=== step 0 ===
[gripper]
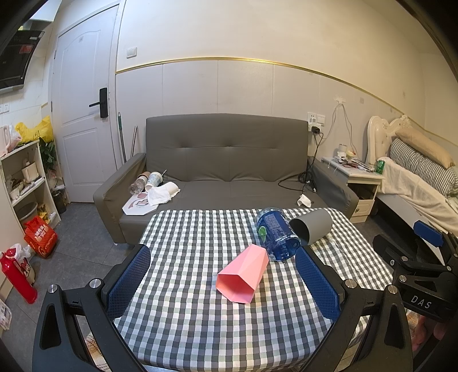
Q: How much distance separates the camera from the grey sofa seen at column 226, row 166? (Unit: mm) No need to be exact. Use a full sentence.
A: The grey sofa seen at column 226, row 166 is at a depth of 1187 mm.
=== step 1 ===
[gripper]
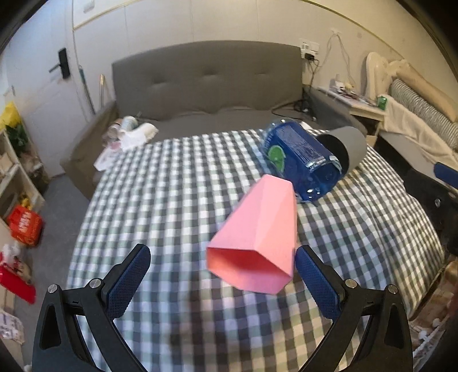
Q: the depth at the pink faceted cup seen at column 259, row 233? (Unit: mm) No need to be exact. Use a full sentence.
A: The pink faceted cup seen at column 259, row 233 sits 107 mm from the camera.
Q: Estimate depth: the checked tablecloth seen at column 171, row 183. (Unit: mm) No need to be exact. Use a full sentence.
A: In this image, the depth of the checked tablecloth seen at column 171, row 183 is roughly 239 mm.
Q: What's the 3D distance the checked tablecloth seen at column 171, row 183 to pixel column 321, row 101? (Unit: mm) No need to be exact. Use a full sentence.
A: Pixel column 321, row 101 lies at a distance from the checked tablecloth seen at column 171, row 183 of about 986 mm.
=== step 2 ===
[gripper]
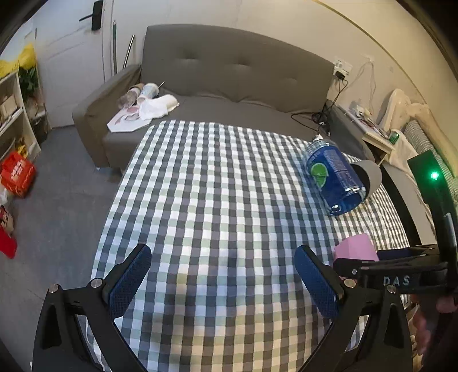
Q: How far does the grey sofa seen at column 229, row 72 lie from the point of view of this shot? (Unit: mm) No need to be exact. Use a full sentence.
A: The distance from the camera to the grey sofa seen at column 229, row 72 is 814 mm.
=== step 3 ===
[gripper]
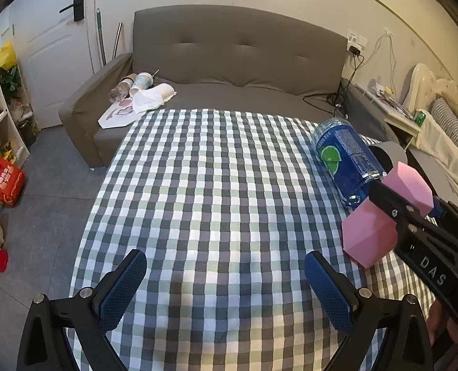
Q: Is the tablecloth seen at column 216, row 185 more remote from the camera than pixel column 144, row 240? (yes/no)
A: yes
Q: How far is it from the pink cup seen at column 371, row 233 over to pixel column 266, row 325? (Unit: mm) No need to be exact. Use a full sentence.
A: The direct distance between the pink cup seen at column 371, row 233 and pixel column 266, row 325 works out to 123 mm.
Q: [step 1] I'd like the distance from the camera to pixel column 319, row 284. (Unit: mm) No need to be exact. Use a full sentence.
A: Pixel column 319, row 284 has a depth from the camera of 72 mm.
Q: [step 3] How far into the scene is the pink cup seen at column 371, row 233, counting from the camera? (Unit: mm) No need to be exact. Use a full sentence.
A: The z-distance from the camera to the pink cup seen at column 371, row 233 is 139 mm.
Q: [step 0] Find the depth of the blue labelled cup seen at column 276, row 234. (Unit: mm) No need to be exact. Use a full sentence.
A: The depth of the blue labelled cup seen at column 276, row 234 is 317 mm.
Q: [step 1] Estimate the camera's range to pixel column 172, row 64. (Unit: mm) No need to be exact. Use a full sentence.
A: The range from the camera to pixel column 172, row 64 is 760 mm.
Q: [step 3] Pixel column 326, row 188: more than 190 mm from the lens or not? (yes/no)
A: yes
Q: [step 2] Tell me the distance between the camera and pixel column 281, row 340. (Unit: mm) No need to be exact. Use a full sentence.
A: Looking through the camera, pixel column 281, row 340 is about 123 mm away.
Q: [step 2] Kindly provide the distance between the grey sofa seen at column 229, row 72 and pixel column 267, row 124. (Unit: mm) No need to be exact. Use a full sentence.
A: Pixel column 267, row 124 lies at a distance from the grey sofa seen at column 229, row 72 of about 391 mm.
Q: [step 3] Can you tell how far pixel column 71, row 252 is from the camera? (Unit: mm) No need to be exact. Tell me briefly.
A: The depth of pixel column 71, row 252 is 599 mm.
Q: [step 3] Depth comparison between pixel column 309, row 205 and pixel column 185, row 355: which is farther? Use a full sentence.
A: Checking pixel column 309, row 205 against pixel column 185, row 355, the farther from the camera turns out to be pixel column 309, row 205.
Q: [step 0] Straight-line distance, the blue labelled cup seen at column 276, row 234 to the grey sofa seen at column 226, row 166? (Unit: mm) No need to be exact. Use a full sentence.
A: The distance separating the blue labelled cup seen at column 276, row 234 and the grey sofa seen at column 226, row 166 is roughly 916 mm.
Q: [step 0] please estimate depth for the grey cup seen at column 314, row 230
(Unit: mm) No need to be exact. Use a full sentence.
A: The z-distance from the camera to the grey cup seen at column 314, row 230 is 336 mm.
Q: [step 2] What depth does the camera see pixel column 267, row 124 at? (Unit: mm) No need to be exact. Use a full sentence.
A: The image puts pixel column 267, row 124 at a depth of 804 mm.
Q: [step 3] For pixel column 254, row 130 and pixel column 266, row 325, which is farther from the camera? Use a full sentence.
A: Ranking pixel column 254, row 130 and pixel column 266, row 325 by depth, the farther comes out as pixel column 254, row 130.
